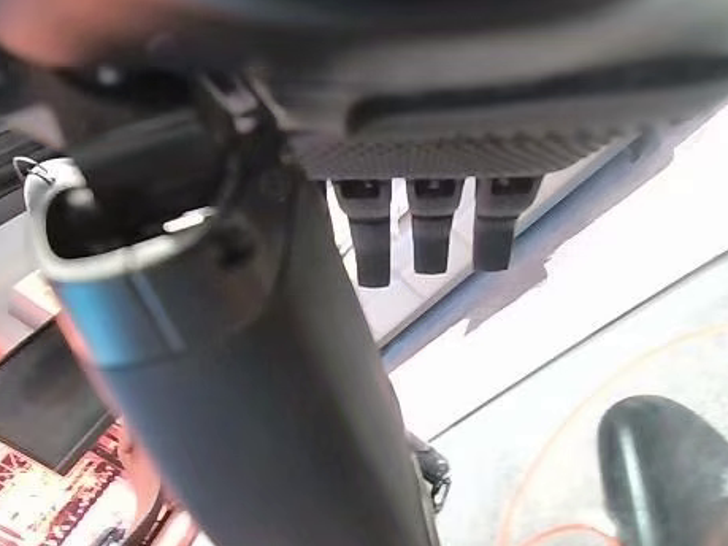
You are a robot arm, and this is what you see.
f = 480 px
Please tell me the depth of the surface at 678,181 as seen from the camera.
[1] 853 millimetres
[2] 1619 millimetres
1
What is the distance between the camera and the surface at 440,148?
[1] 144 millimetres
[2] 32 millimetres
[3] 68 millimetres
3
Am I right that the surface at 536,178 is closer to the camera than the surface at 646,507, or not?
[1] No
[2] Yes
2
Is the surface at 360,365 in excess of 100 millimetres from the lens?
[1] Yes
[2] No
2
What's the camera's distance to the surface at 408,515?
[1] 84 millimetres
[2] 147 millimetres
1
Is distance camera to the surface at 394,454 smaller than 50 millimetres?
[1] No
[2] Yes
1
